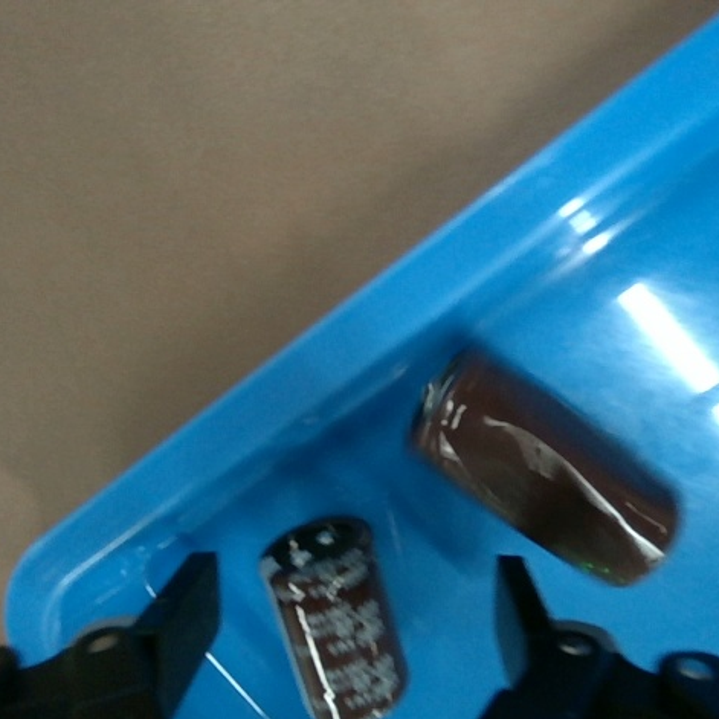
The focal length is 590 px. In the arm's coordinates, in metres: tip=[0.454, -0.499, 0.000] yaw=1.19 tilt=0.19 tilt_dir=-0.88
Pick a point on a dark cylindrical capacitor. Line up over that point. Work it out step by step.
Dark cylindrical capacitor: at (321, 573)
Spot straight below the gripper: (355, 596)
Error right in the image ≈ -0.005 m
Error up in the image ≈ 0.017 m
Image right, in the arm's axes = (cos(yaw), sin(yaw)) = (cos(1.19), sin(1.19)) = (0.372, 0.928)
Image up, in the arm's axes = (-sin(yaw), cos(yaw)) = (-0.928, 0.372)
Move = error right × image right + error up × image up = -0.005 × (0.372, 0.928) + 0.017 × (-0.928, 0.372) = (-0.018, 0.002) m
Goal = tip + move = (0.454, -0.499) + (-0.018, 0.002) = (0.436, -0.497) m
Length of the move = √((-0.018)² + 0.002²) = 0.018 m
Lined up to begin with (within 0.02 m)? 0.018 < 0.02, so yes
